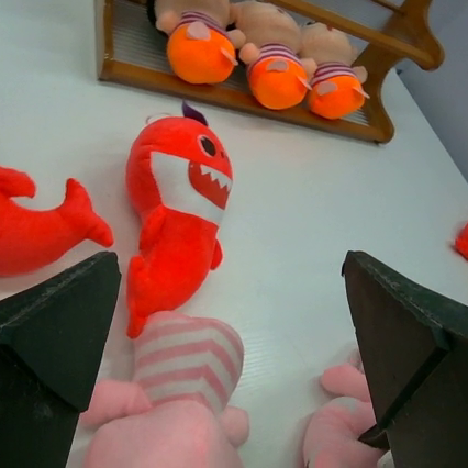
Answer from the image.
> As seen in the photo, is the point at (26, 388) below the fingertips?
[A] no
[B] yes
B
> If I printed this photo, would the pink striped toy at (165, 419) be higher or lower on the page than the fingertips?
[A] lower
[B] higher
A
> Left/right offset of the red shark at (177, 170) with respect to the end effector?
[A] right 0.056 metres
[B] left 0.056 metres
B
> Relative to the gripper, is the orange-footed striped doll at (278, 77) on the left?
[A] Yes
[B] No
B
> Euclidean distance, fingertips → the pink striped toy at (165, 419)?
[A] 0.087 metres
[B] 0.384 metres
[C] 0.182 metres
C
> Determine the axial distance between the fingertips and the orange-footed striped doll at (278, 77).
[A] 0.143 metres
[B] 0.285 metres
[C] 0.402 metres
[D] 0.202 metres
C
